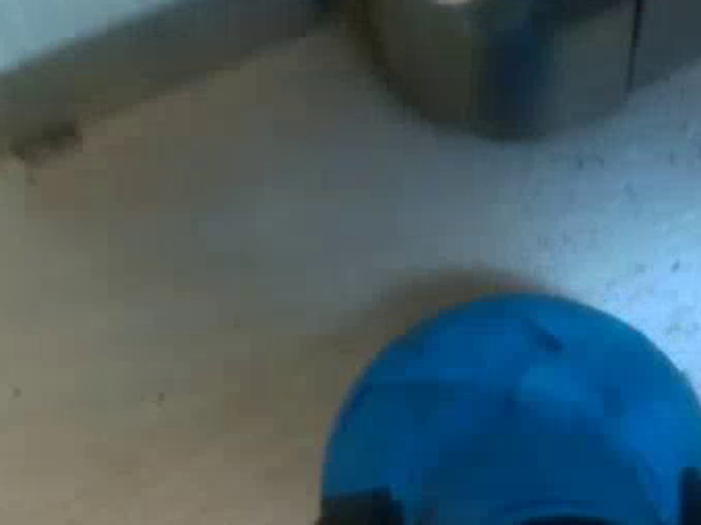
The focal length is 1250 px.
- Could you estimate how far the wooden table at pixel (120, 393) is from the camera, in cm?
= 17.5
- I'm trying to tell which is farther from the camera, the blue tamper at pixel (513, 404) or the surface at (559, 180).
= surface at (559, 180)
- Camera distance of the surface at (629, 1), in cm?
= 12.3
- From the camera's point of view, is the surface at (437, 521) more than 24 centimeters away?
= No.
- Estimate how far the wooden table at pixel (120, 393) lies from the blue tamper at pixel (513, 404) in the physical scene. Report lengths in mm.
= 65
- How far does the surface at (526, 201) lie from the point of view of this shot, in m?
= 0.174
